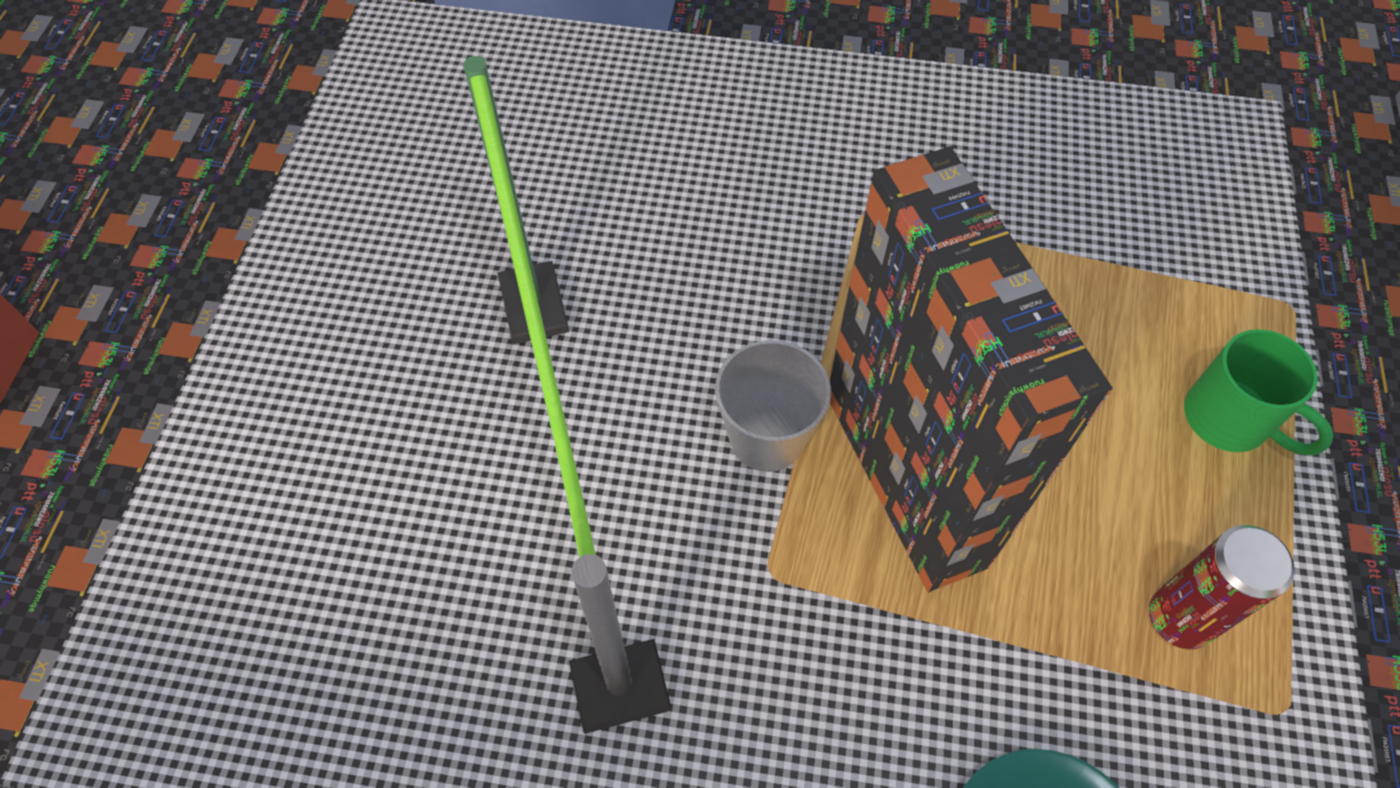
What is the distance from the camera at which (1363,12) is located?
239.7 cm

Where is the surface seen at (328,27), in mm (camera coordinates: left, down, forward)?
(832, -820, 2378)

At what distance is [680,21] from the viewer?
2386mm

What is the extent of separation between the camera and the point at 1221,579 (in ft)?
2.392

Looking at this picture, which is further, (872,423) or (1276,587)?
(872,423)

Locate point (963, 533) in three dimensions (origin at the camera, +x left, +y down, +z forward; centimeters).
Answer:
(-18.4, 9.8, 74.3)

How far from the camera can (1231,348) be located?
89.6 cm

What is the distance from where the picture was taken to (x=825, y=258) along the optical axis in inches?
40.02

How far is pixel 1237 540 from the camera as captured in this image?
0.733 meters

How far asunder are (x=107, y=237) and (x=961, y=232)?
6.456 ft

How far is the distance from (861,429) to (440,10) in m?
0.693

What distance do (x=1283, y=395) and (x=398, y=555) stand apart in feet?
2.484

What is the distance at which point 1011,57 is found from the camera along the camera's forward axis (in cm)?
233.0

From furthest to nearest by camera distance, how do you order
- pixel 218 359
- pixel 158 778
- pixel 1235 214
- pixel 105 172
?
pixel 105 172, pixel 1235 214, pixel 218 359, pixel 158 778

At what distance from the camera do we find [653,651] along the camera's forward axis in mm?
817

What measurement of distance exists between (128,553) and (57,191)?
1.617m

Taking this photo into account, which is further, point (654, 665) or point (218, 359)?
point (218, 359)
